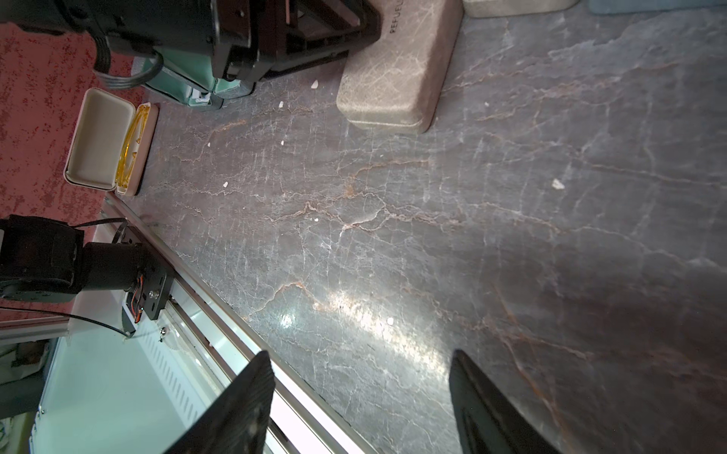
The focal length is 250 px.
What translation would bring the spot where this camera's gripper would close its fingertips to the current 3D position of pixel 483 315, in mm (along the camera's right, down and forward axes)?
(72, -1, 53)

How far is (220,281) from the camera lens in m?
0.290

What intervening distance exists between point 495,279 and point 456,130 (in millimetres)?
93

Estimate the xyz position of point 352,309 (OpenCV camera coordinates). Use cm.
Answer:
(-0.5, 6.1, 19.4)

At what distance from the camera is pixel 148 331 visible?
35.4 centimetres

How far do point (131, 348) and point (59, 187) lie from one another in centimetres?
39.4

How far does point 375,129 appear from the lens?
0.670ft

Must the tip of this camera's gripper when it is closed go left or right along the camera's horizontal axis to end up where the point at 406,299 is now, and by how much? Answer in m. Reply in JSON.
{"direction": "right", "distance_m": 0.032}

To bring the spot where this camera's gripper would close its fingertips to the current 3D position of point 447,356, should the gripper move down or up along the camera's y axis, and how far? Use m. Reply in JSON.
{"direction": "down", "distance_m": 0.025}

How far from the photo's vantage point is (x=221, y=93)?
32.2 centimetres

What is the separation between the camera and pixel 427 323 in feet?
0.537

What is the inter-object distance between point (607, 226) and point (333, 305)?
17.3cm

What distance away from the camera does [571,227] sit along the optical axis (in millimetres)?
132

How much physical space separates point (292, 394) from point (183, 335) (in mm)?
184

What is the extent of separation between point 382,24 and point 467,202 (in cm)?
12.8

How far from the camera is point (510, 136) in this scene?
154 millimetres

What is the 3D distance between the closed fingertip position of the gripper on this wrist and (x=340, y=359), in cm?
10.9

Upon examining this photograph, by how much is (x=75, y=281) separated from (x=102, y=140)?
0.279m

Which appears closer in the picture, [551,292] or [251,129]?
[551,292]

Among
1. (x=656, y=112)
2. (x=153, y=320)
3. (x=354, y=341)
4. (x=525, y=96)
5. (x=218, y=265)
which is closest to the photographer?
(x=656, y=112)

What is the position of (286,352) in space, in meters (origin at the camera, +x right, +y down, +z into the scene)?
(-0.063, 0.105, 0.222)

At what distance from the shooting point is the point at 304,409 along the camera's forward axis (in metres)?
0.204

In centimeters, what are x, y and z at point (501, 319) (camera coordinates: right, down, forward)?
(8.0, 5.0, 14.3)

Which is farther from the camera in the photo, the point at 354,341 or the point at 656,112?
the point at 354,341

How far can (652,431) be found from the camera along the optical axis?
10.8cm

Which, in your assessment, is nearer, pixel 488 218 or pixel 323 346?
pixel 488 218

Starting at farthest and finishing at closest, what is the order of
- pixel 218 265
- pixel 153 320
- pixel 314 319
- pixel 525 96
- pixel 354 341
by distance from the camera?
pixel 153 320 > pixel 218 265 > pixel 314 319 > pixel 354 341 > pixel 525 96
